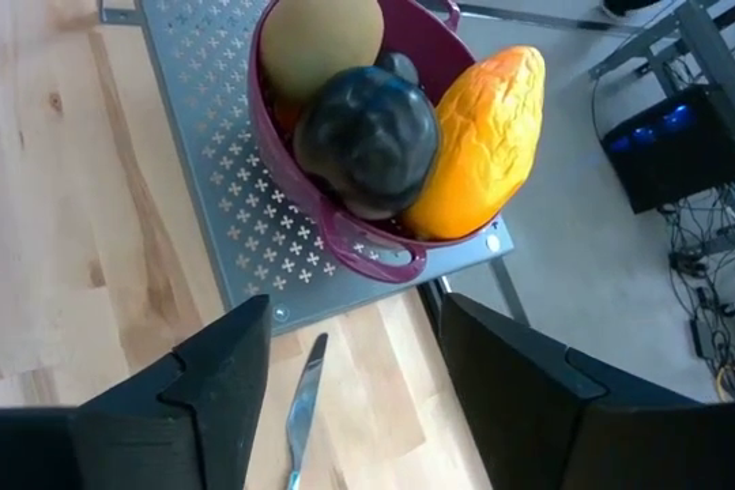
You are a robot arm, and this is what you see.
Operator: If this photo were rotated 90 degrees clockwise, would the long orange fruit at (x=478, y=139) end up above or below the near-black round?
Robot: Below.
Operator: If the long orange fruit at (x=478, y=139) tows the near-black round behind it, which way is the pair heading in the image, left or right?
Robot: Right.
